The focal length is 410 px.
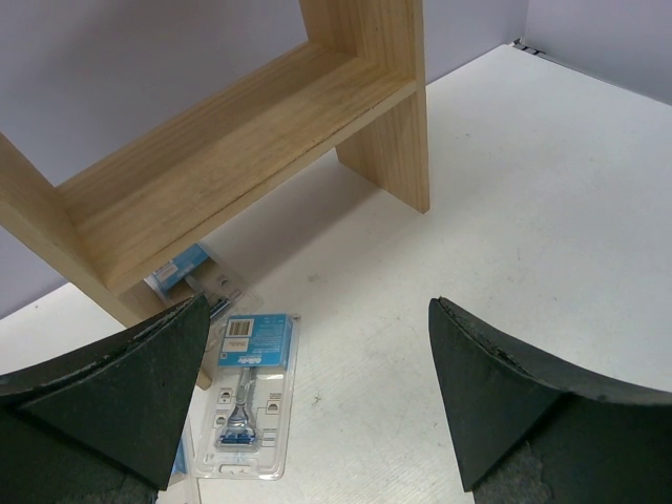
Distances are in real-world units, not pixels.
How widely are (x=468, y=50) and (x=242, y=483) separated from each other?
83.5 cm

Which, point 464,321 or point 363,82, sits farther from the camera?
point 363,82

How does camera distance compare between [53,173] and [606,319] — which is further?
[53,173]

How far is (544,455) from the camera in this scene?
0.069m

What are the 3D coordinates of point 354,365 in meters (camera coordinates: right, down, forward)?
(0.024, 0.128, 0.485)

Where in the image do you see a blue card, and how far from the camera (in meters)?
(247, 394), 0.482 meters

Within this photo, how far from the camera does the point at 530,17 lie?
2.698 feet

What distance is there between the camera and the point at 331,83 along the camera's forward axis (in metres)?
0.473

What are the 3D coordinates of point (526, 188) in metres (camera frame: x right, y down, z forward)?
(0.281, -0.099, 0.598)

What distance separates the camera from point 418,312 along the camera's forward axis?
0.511 meters

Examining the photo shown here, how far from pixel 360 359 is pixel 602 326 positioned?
0.272 m

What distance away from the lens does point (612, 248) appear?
20.07 inches

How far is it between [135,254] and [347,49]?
34.8cm

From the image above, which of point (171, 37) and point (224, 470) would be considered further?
point (171, 37)

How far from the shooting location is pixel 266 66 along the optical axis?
53.1 cm

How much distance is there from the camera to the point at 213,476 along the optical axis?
440 millimetres

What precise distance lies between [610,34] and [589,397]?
88.3 centimetres

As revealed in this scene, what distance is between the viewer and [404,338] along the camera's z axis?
1.617 ft
